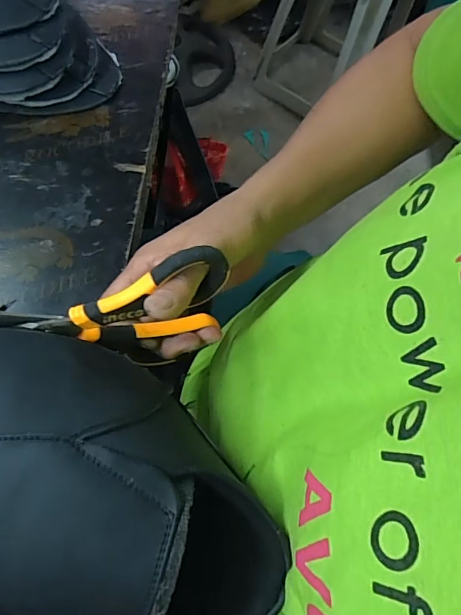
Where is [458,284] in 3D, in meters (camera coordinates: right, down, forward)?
(0.087, -0.011, 0.198)

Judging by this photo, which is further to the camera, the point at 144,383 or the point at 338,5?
the point at 338,5

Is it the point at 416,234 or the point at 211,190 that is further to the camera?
the point at 211,190

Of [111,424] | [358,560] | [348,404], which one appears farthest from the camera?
[348,404]

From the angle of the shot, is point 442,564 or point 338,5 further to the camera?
point 338,5

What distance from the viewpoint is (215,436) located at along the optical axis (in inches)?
13.08

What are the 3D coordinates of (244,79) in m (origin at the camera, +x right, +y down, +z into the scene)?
(0.032, -0.808, 1.559)

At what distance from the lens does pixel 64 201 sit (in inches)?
15.35

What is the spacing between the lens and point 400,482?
198 mm

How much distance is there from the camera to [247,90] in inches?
60.71

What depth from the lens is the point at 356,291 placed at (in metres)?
0.239

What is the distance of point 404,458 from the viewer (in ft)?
0.654

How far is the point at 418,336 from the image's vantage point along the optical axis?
0.700ft

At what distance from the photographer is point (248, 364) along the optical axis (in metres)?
0.309

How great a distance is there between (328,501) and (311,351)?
7.6cm

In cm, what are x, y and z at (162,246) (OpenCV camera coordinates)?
(-4.7, -4.1, 28.3)

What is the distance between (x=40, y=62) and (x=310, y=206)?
30.2 cm

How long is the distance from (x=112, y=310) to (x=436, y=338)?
0.156m

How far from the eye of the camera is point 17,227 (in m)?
0.369

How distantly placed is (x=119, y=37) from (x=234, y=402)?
1.462ft

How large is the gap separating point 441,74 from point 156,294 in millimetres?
226

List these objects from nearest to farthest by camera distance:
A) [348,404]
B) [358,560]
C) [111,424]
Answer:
[358,560] < [111,424] < [348,404]

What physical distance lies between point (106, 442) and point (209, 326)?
0.374 ft
